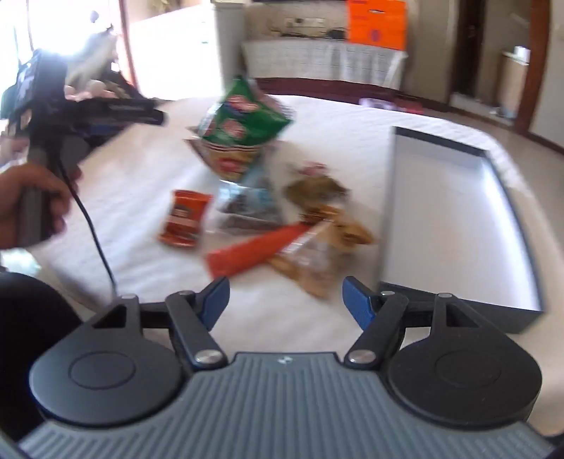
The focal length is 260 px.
[INFO] spatial distance the shallow grey box at (455,219) to the long red wrapper at (257,249): 0.23m.
[INFO] the small red pouch at (185,219) z-depth: 0.25m.
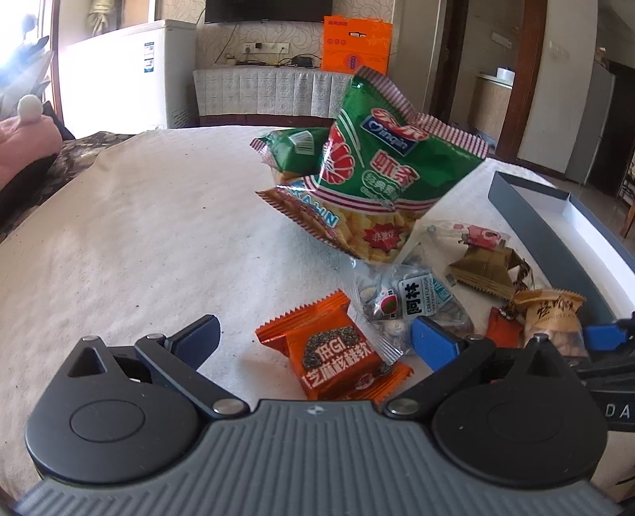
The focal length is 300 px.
[INFO] spatial distance the spot at (249,90) to the small orange bar at (337,357): 2.19m.
[INFO] the spot at (503,64) z-depth: 2.84m.
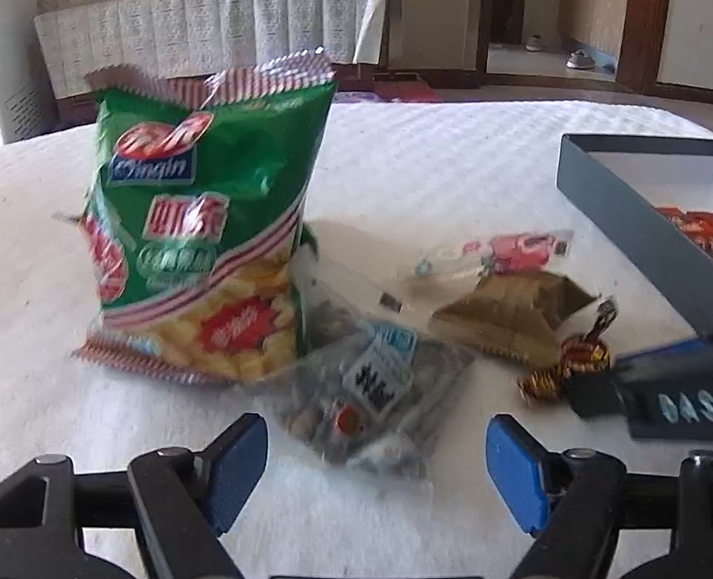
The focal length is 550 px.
[INFO] spatial distance the dark foil candy at (572,366) to the green chip bag at (202,232): 0.16m.
[INFO] the cloth-covered cabinet at (202,25) z-depth: 1.88m.
